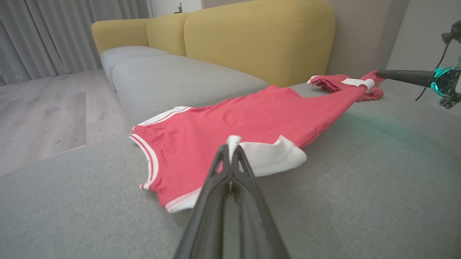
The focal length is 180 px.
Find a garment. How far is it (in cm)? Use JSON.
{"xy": [271, 116], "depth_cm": 36.0}
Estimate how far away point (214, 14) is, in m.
1.08
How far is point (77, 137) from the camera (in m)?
1.05
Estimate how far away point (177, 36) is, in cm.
151.9
